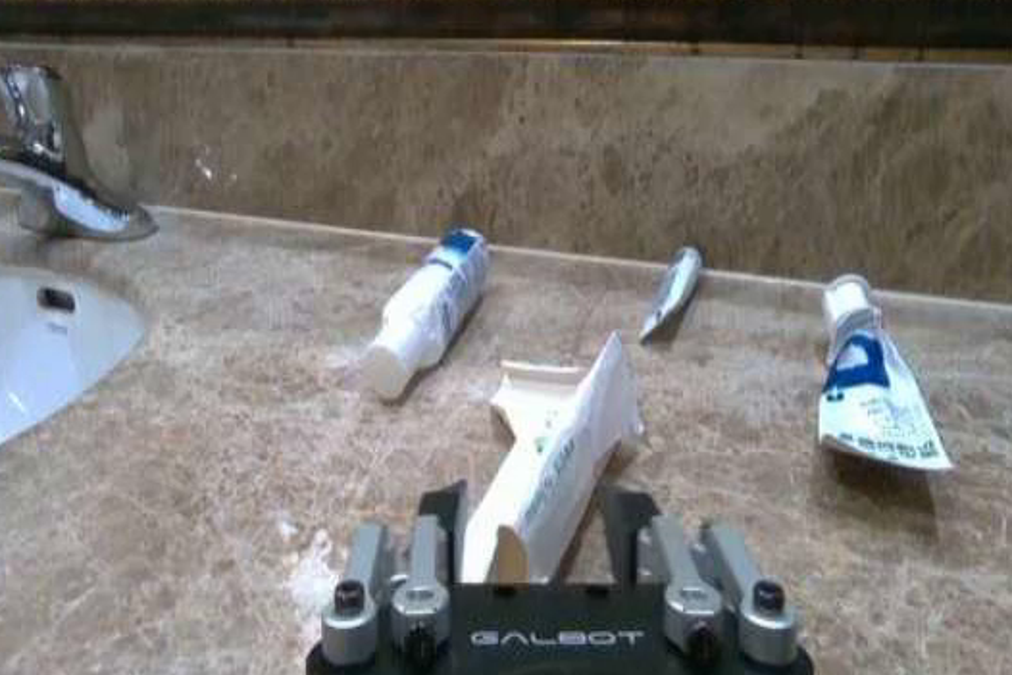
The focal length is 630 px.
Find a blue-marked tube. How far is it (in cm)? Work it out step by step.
Pixel: (874, 393)
Edges: (817, 403), (908, 366)
Apparent size = √((908 − 817)² + (403 − 366)²) = 98 px
Real size ≈ 5.3 cm
Distance from the camera = focal length × real size / apparent size = 630 × 5.3 / 98 = 34.1 cm
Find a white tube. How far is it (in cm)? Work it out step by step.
Pixel: (426, 310)
Edges: (394, 291), (457, 335)
Apparent size = √((457 − 394)² + (335 − 291)²) = 77 px
Real size ≈ 4.4 cm
Distance from the camera = focal length × real size / apparent size = 630 × 4.4 / 77 = 36.0 cm
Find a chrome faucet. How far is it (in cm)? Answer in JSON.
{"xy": [18, 162], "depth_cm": 53.2}
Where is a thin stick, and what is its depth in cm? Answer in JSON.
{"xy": [670, 291], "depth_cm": 41.1}
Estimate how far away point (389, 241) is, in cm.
55.6
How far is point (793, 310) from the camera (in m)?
0.436
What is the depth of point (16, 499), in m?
0.283
